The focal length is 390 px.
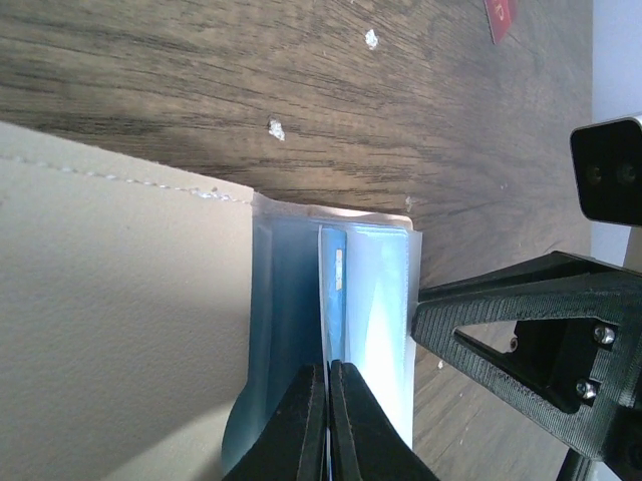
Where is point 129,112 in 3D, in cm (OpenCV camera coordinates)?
(-4.2, -2.8, 8.3)

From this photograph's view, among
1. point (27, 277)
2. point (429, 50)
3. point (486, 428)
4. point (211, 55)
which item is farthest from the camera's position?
point (486, 428)

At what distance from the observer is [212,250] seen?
8.7 cm

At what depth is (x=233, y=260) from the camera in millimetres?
91

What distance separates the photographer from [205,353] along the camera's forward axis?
85 mm

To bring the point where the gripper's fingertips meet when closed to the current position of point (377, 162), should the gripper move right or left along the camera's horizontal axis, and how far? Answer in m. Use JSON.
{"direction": "right", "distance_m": 0.020}

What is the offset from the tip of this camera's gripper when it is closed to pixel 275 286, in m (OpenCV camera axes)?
(-0.014, -0.023, 0.011)

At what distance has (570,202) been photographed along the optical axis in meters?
0.412

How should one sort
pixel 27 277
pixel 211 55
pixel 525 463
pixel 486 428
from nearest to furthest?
pixel 27 277 < pixel 211 55 < pixel 486 428 < pixel 525 463

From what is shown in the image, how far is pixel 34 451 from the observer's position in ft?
0.204

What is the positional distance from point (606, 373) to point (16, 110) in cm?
18.0

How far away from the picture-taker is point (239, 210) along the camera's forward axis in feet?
0.311

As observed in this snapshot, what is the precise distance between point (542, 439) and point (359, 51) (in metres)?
0.379

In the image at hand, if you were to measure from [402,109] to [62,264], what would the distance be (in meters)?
0.138

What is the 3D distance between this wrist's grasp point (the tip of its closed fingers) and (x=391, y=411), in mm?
68

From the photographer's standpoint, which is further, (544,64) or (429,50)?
(544,64)

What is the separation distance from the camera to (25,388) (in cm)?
6.1

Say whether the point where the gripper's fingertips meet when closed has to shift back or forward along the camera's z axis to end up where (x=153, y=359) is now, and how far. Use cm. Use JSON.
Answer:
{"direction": "back", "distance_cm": 1.9}

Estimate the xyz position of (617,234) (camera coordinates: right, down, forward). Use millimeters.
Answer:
(400, -12, 532)

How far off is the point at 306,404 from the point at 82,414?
0.039 meters

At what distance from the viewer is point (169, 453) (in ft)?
0.260

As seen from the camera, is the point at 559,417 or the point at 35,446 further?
the point at 559,417

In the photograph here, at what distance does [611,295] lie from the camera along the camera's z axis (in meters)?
0.131

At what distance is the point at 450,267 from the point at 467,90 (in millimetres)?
97

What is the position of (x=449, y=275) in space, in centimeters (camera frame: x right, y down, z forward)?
(6.4, 1.6, 20.2)

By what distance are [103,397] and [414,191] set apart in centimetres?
14.0

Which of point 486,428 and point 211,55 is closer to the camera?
point 211,55
